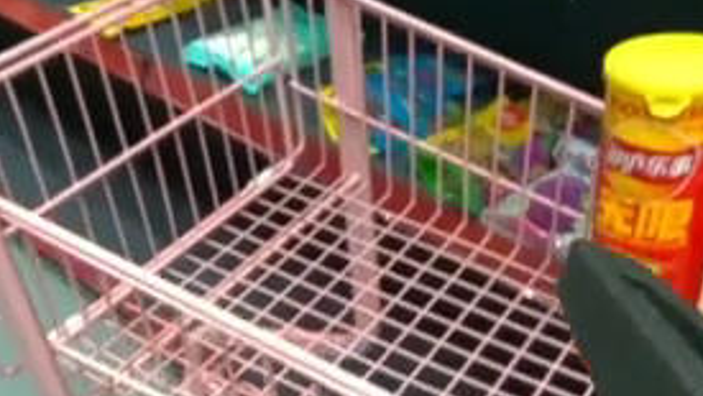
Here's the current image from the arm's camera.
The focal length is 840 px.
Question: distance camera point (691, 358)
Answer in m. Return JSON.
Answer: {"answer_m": 0.109}

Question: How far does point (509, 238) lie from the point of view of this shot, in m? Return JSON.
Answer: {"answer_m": 0.811}

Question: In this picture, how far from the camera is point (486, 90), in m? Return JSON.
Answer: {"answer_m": 1.023}

